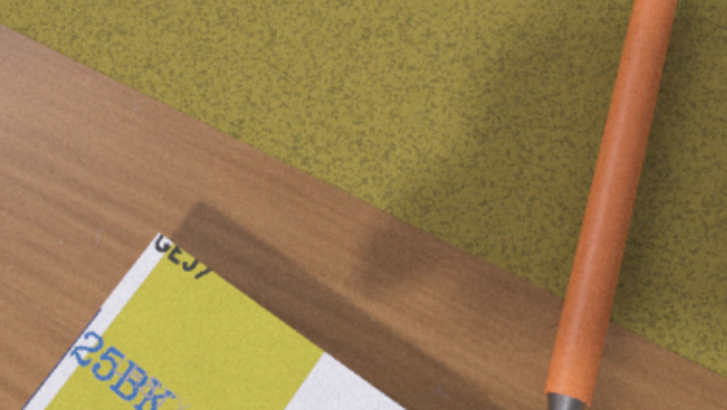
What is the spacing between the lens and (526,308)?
22.3cm

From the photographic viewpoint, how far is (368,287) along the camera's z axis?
0.23 meters

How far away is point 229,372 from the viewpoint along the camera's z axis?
0.20 metres

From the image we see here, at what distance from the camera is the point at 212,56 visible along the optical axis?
0.25m

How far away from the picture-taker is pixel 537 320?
222 mm

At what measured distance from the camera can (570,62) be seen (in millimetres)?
244

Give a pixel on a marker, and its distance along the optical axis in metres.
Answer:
[610,201], 0.219 metres

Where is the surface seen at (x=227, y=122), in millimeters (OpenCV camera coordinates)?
(-39, -24, 244)

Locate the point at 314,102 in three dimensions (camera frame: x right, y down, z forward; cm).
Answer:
(-1.4, -2.9, 24.4)

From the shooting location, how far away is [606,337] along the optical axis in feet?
0.72

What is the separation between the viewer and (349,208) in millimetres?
234
